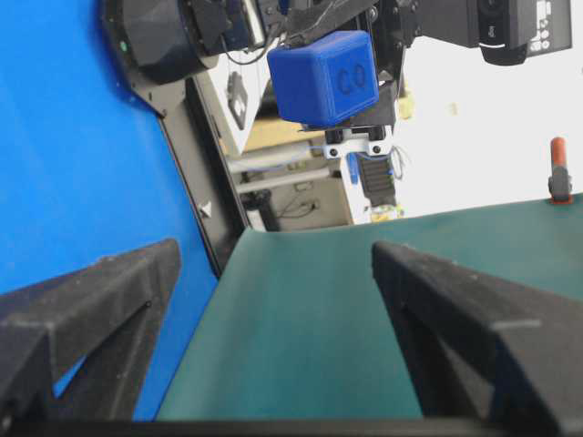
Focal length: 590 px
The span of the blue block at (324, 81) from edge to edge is 0.054 m.
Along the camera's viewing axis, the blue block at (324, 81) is 0.293 m out.
